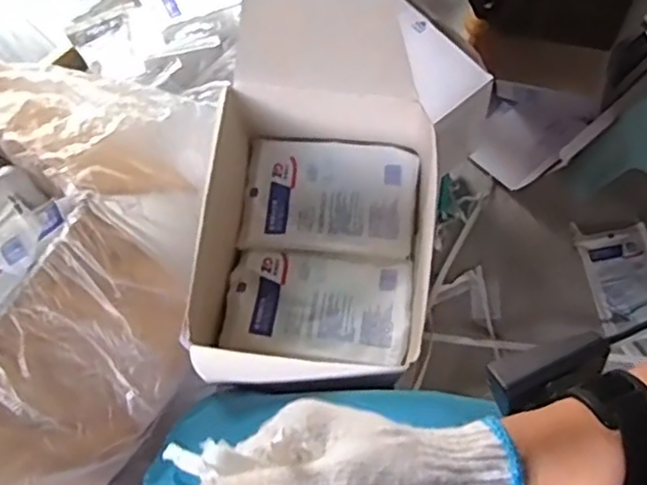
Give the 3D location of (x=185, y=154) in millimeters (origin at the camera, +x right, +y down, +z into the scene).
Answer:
(-148, -96, 727)

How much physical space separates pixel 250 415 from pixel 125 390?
0.482 feet

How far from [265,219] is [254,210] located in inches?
0.67

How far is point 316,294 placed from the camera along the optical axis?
2.274 feet

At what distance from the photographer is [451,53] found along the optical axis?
0.88 metres

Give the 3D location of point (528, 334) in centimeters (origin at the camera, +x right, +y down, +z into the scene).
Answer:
(34.1, 15.3, 108.2)

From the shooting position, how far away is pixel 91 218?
60.7cm

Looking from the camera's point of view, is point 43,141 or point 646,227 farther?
point 646,227

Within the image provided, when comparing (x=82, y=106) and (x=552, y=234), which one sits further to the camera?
(x=552, y=234)

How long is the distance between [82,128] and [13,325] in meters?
0.20

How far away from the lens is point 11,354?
580 millimetres

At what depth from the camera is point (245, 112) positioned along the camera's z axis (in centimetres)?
69.8

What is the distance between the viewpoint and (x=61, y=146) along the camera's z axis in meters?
0.64

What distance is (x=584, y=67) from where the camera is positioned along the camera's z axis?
1022mm

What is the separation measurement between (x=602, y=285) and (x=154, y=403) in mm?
760

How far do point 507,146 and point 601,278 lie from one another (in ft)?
0.94

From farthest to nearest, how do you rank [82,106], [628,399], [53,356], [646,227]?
[646,227]
[82,106]
[53,356]
[628,399]

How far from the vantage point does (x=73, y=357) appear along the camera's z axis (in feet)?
2.02

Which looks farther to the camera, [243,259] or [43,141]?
[243,259]

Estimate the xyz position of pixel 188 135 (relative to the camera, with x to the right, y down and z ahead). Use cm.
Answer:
(-14.5, -11.7, 72.9)

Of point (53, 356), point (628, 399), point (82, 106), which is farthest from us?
point (82, 106)

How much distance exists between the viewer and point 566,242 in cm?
113.1

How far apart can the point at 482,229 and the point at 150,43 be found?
66.6 centimetres
